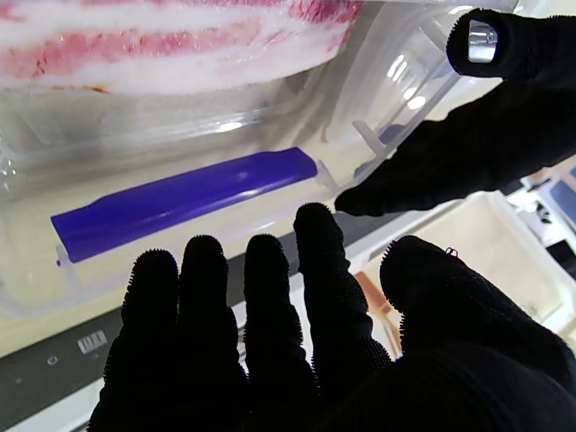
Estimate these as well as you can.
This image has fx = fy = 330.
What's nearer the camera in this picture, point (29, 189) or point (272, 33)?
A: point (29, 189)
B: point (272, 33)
B

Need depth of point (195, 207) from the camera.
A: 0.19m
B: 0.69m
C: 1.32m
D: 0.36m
A

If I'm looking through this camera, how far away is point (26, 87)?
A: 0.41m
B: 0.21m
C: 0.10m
C

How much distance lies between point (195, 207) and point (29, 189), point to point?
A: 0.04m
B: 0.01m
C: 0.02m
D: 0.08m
D

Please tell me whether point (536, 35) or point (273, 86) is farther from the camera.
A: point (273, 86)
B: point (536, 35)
A

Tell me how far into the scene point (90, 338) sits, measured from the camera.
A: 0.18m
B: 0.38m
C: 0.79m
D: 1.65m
B

